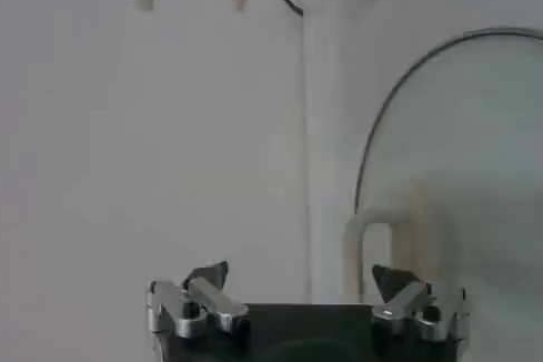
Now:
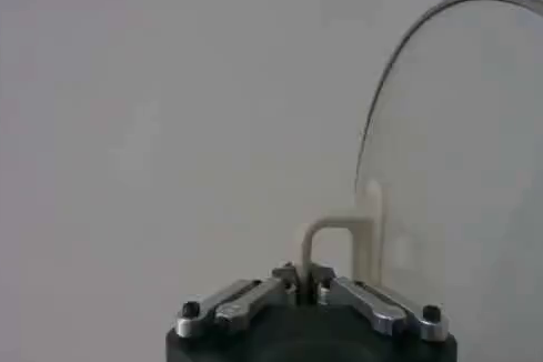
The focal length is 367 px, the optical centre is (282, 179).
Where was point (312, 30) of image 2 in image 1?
[44, 35]
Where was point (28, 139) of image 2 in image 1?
out of view
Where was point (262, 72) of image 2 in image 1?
out of view
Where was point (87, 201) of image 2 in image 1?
out of view
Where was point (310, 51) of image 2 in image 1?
[41, 56]
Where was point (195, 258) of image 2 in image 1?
out of view
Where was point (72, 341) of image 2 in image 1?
out of view
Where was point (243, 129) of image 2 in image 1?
out of view
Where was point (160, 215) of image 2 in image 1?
out of view
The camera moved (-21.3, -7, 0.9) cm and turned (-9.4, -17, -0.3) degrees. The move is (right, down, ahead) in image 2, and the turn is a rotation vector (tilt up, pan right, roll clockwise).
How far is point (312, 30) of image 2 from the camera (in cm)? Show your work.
Same point in image 1: (44, 35)
Lens distortion: small
Corrected for the turn = (44, 35) rotated by (9.4, 17, 0.3) degrees = (166, -16)
Disparity in x = 166 - 312 = -146 px
Pixels from centre = 166 - 282 = -116 px
Depth = (focal length * move right - pixels from centre * move ahead) / disparity = (367 * (-21.3) - (-116) * 0.9) / (-146) = (-7817.1 - (-104.4)) / (-146) = -7712.7 / (-146) = 52.8 cm
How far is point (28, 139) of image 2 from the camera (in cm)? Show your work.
Same point in image 1: out of view, so can't triangulate
Depth: about 58.4 cm
